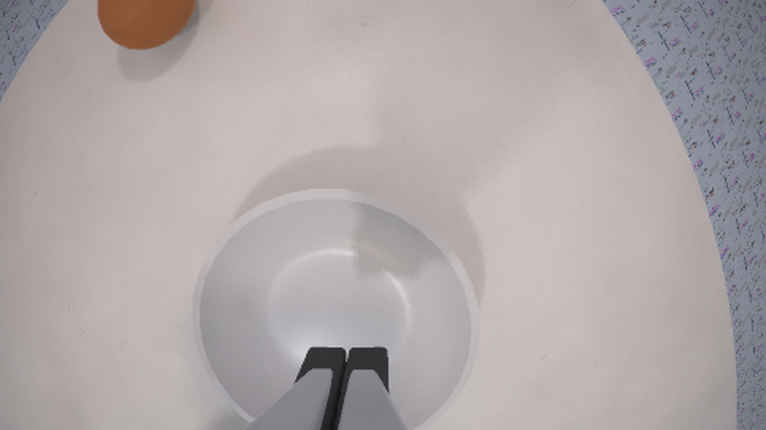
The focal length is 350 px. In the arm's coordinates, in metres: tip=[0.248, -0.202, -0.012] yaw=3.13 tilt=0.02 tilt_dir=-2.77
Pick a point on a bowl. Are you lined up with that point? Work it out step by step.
Bowl: at (335, 299)
Where the gripper would land: (356, 319)
Error right in the image ≈ -0.007 m
Error up in the image ≈ 0.008 m
Image right, in the arm's axes = (cos(yaw), sin(yaw)) = (cos(3.13), sin(3.13)) = (-1.000, 0.012)
Image up, in the arm's axes = (-sin(yaw), cos(yaw)) = (-0.012, -1.000)
Move = error right × image right + error up × image up = -0.007 × (-1.000, 0.012) + 0.008 × (-0.012, -1.000) = (0.007, -0.008) m
New position = tip + move = (0.248, -0.202) + (0.007, -0.008) = (0.255, -0.210) m
Distance to move = √(0.007² + (-0.008)²) = 0.011 m
Lined up (within 0.02 m)? 0.011 < 0.02, so yes
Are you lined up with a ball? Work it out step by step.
Ball: at (146, 0)
Where the gripper would land: (356, 319)
Error right in the image ≈ -0.065 m
Error up in the image ≈ 0.114 m
Image right, in the arm's axes = (cos(yaw), sin(yaw)) = (cos(3.13), sin(3.13)) = (-1.000, 0.012)
Image up, in the arm's axes = (-sin(yaw), cos(yaw)) = (-0.012, -1.000)
Move = error right × image right + error up × image up = -0.065 × (-1.000, 0.012) + 0.114 × (-0.012, -1.000) = (0.064, -0.115) m
New position = tip + move = (0.248, -0.202) + (0.064, -0.115) = (0.312, -0.317) m
Distance to move = √(0.064² + (-0.115)²) = 0.132 m
Lined up (within 0.02 m)? 0.132 ≥ 0.02, so no
